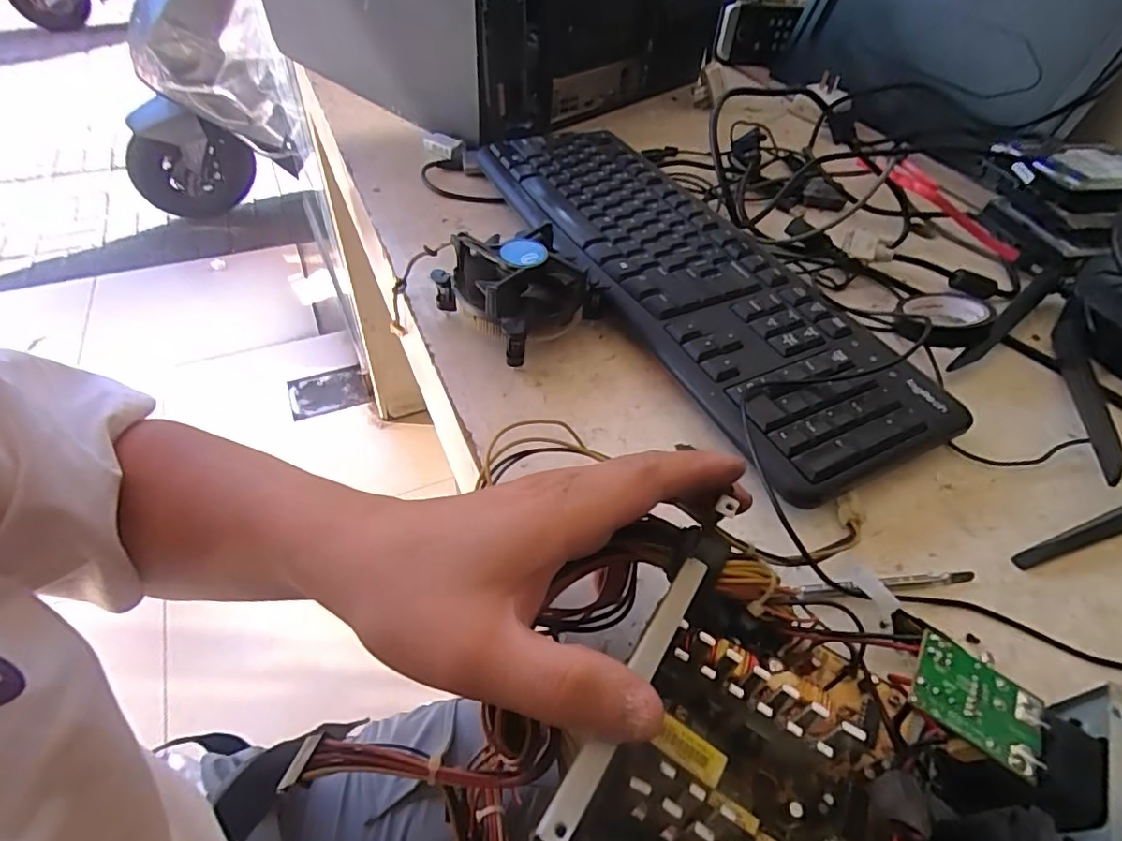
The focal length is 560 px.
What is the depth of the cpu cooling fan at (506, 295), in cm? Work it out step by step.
Edge pixels: (460, 233), (541, 337)
Real size: about 8.9 cm
Apparent size = sqrt((541 - 460)^2 + (337 - 233)^2) = 132 px
Depth = focal length * real size / apparent size = 560 * 8.9 / 132 = 37.8 cm
